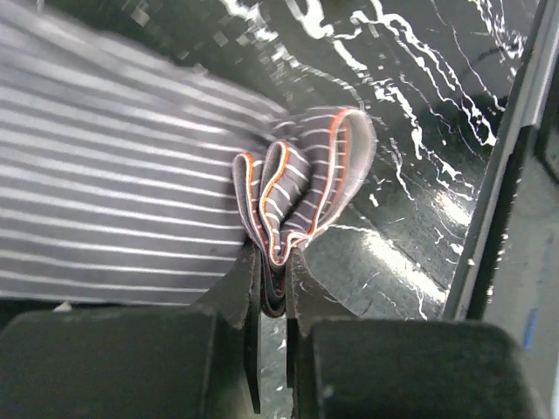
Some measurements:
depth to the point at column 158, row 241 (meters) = 0.135
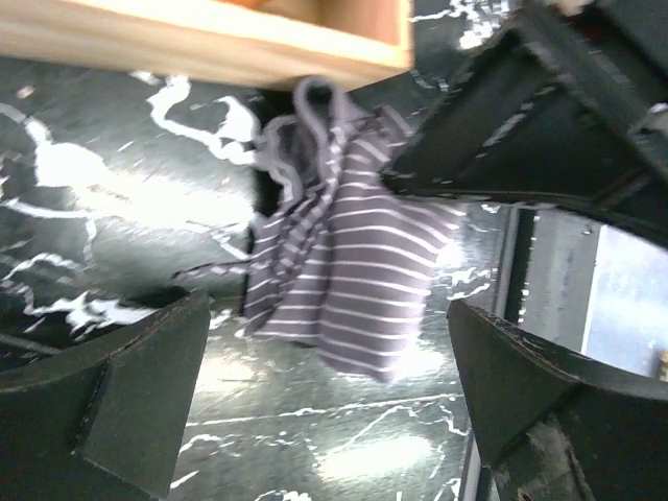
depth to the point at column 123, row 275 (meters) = 0.140
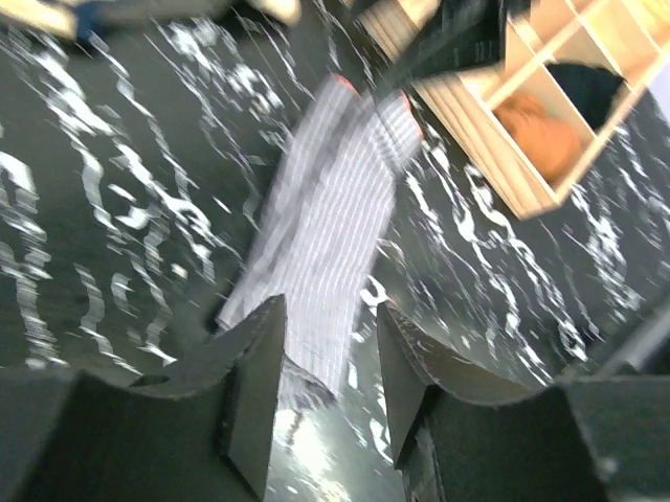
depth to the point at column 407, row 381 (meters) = 0.086
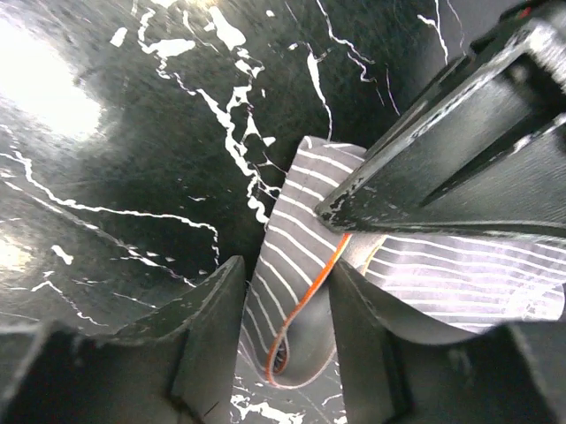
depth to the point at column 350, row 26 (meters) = 0.139
